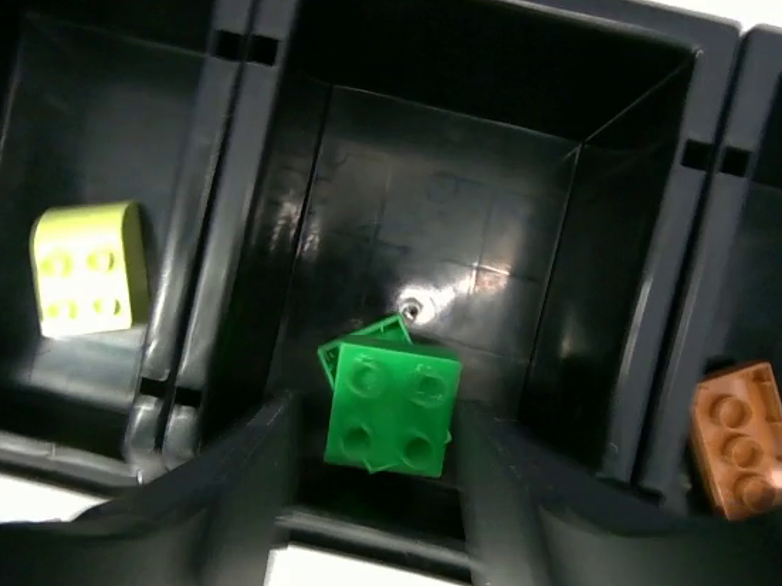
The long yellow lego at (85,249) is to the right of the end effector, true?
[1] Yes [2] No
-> [2]
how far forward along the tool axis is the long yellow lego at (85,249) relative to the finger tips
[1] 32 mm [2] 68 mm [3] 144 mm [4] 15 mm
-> [2]
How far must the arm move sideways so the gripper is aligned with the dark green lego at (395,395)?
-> 5 mm right
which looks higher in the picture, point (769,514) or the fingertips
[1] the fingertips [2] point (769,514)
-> [1]
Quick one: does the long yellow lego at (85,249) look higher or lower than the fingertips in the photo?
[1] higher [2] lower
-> [1]
